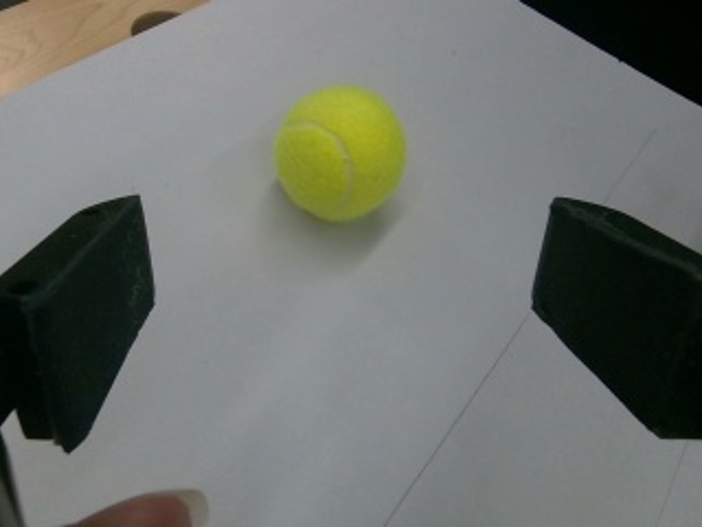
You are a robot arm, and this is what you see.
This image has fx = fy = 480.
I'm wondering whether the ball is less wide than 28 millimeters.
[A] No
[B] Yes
A
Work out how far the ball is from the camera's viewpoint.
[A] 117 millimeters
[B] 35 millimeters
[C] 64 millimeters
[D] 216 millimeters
D
